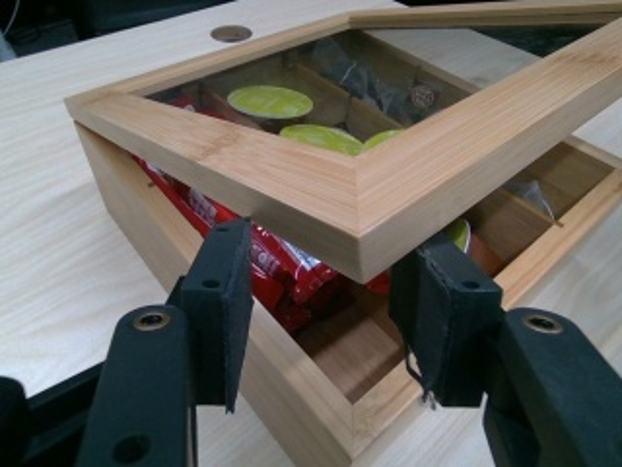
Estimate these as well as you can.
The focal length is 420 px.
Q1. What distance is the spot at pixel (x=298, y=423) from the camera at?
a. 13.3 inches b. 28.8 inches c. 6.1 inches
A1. c.

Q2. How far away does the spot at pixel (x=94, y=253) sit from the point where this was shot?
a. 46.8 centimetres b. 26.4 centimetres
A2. b.

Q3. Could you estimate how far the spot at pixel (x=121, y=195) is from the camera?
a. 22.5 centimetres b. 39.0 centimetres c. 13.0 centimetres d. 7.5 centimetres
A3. a.

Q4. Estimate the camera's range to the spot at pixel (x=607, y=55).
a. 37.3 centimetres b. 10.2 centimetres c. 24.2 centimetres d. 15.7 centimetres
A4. d.

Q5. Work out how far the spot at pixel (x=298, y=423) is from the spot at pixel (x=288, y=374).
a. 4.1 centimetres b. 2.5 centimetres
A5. b.

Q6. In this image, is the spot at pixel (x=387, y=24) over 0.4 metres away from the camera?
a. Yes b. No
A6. b.

